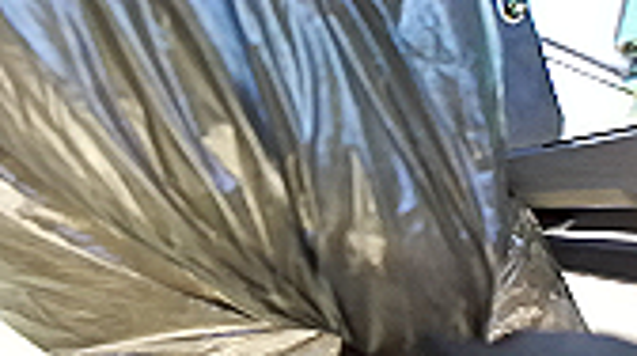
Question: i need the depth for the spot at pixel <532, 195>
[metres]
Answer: 0.196 metres

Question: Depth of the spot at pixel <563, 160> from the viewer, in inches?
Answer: 7.0 inches

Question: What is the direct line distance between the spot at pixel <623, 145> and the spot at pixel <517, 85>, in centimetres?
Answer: 43.9 centimetres

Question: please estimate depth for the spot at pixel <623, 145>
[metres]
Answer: 0.158 metres

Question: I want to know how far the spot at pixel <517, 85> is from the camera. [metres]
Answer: 0.540 metres

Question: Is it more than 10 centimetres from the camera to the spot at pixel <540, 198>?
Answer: yep

